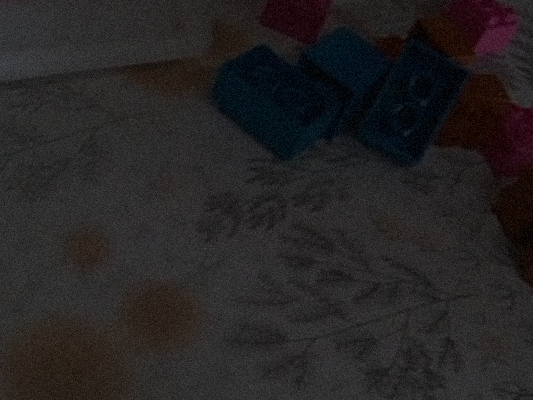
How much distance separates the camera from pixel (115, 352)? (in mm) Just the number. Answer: 259
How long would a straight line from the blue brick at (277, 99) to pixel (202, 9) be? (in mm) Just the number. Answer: 51
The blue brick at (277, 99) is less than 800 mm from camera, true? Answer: yes
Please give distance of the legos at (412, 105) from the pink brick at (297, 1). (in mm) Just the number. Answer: 90
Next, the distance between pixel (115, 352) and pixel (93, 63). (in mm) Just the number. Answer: 120
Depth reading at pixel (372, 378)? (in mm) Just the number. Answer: 289
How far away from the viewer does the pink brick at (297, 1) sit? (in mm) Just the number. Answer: 410
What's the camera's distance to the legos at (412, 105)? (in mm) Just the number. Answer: 364
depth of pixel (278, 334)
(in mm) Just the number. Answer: 288
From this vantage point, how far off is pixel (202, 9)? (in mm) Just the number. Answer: 338
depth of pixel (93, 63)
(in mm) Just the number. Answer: 313
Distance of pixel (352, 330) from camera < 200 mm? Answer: no
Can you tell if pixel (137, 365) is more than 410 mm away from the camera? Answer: no
